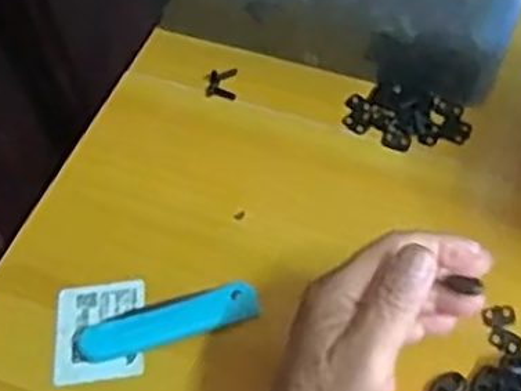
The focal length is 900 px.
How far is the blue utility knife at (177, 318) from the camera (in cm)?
50.8
